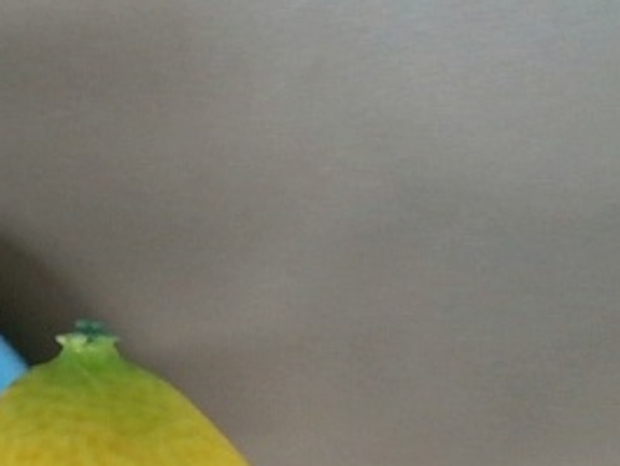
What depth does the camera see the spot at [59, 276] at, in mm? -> Around 238 mm.
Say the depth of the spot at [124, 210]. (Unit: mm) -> Around 236 mm.
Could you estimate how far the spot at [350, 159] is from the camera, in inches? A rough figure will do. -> Around 9 in.
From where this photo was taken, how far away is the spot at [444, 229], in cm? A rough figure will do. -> Around 25 cm.
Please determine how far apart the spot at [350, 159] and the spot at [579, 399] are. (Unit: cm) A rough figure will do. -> Around 9 cm.
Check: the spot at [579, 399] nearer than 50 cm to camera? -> Yes.
